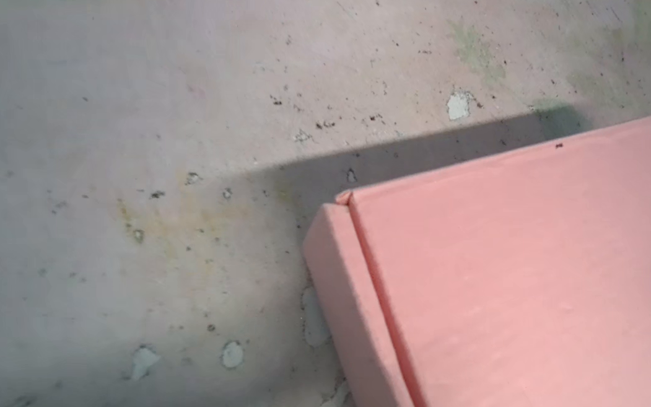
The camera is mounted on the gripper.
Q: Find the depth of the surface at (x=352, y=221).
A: ~4.1 inches
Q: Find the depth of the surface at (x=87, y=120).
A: ~5.6 inches
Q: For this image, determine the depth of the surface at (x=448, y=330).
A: ~3.9 inches
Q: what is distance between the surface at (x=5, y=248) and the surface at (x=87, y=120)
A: ~1.6 inches
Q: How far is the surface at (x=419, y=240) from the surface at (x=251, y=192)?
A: ~2.5 inches
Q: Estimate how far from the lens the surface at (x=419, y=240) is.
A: ~4.1 inches
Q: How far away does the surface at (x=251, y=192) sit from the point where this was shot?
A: ~5.8 inches
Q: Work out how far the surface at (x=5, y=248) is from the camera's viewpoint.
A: ~4.9 inches
